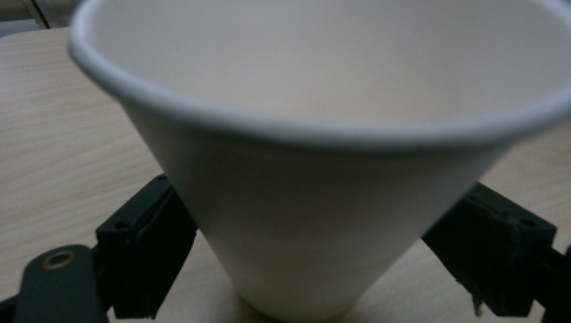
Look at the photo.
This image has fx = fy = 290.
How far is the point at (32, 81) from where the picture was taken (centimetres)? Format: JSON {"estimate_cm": 24.2}
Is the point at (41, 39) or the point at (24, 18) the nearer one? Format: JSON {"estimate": "point at (41, 39)"}
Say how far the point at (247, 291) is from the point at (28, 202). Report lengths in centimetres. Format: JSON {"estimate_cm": 14.3}
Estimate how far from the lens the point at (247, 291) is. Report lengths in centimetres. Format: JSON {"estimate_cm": 8.7}
